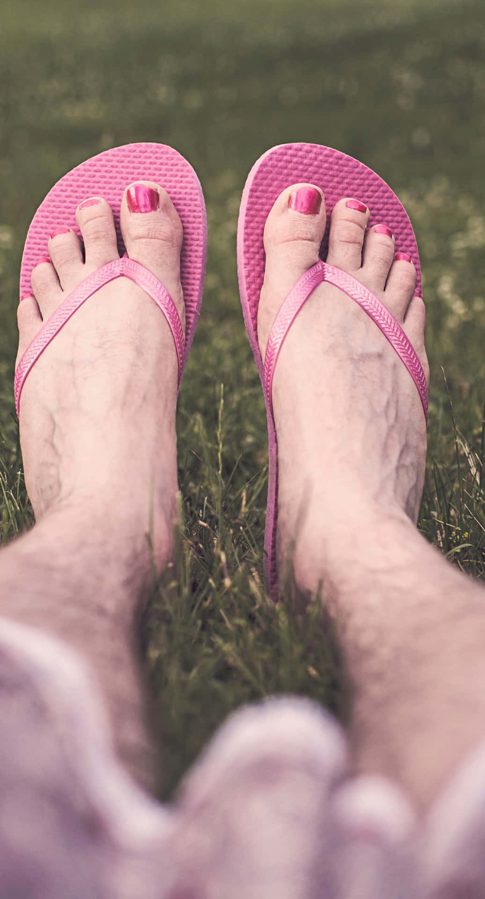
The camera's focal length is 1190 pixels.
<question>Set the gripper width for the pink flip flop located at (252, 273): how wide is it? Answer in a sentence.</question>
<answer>The physical width of the pink flip flop located at (252, 273) comes out to 9.8 cm.</answer>
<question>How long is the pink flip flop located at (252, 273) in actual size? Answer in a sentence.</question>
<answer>Lengthwise, the pink flip flop located at (252, 273) comes in at around 24.0 cm.</answer>
